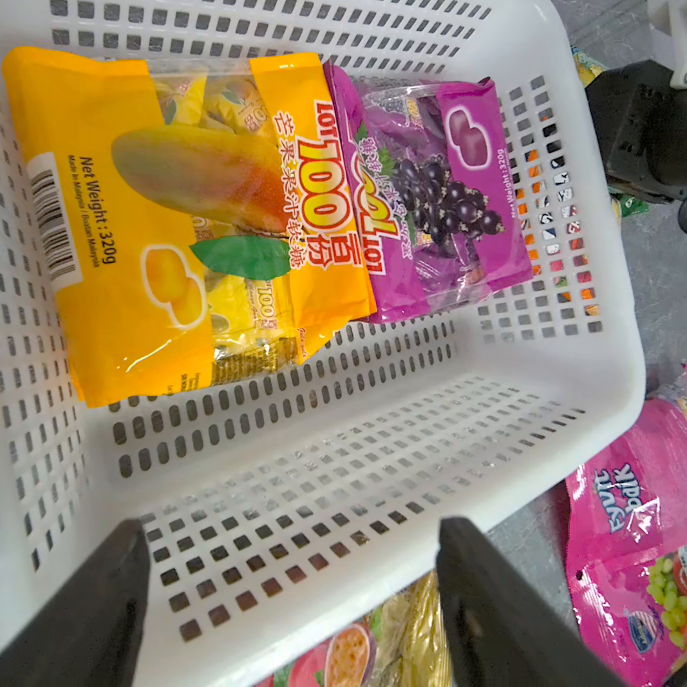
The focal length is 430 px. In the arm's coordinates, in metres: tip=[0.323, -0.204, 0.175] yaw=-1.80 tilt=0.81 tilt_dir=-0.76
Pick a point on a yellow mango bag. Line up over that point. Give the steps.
Yellow mango bag: at (199, 234)
Spot straight below the gripper: (151, 454)
Error right in the picture: about 0.001 m
Error up in the picture: about 0.092 m
Picture right, in the arm's axes = (cos(yaw), sin(yaw)) = (cos(-1.80), sin(-1.80)) = (-0.227, -0.974)
Picture up, in the arm's axes = (-sin(yaw), cos(yaw)) = (0.974, -0.227)
Move = error right * picture right + error up * picture up = 0.001 * (-0.227, -0.974) + 0.092 * (0.974, -0.227) = (0.089, -0.022) m
Target = tip + move = (0.323, -0.204) + (0.089, -0.022) = (0.412, -0.226) m
Length of the move = sqrt(0.089^2 + (-0.022)^2) = 0.092 m
Lined up to begin with (within 0.02 m)? 0.092 >= 0.02, so no
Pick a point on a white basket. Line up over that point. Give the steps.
White basket: at (293, 479)
Spot straight below the gripper: (151, 454)
Error right in the picture: about 0.067 m
Error up in the picture: about -0.012 m
Picture right, in the arm's axes = (cos(yaw), sin(yaw)) = (cos(-1.80), sin(-1.80)) = (-0.227, -0.974)
Picture up, in the arm's axes = (-sin(yaw), cos(yaw)) = (0.974, -0.227)
Move = error right * picture right + error up * picture up = 0.067 * (-0.227, -0.974) + (-0.012) * (0.974, -0.227) = (-0.027, -0.063) m
Target = tip + move = (0.323, -0.204) + (-0.027, -0.063) = (0.296, -0.267) m
Length of the move = sqrt((-0.027)^2 + (-0.063)^2) = 0.069 m
Lined up to begin with (within 0.02 m)? 0.069 >= 0.02, so no
